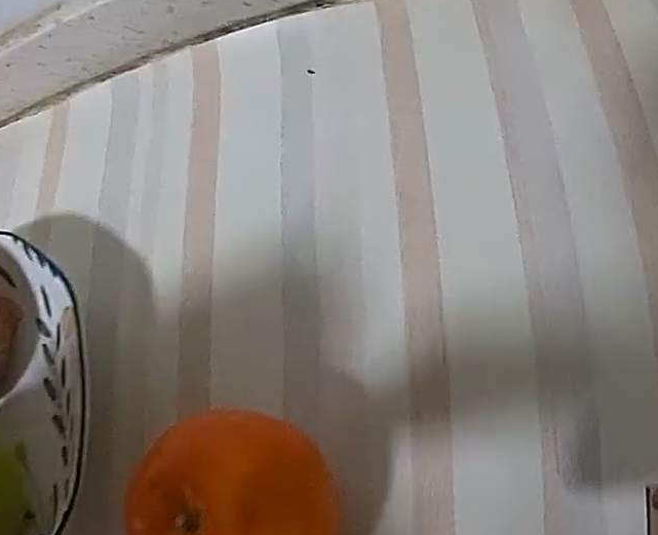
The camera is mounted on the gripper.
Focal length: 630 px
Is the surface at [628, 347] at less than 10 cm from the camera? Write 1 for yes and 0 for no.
0
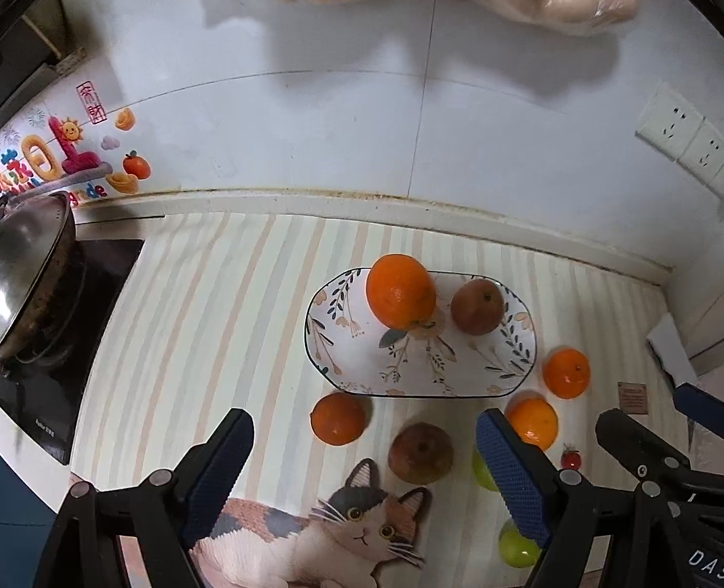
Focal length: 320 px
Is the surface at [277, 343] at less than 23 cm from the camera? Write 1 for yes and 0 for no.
0
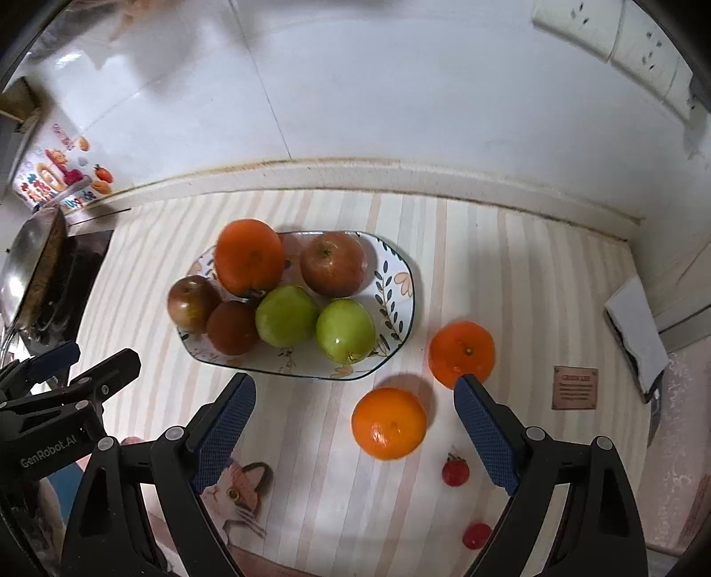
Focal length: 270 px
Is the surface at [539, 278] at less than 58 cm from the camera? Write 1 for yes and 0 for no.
1
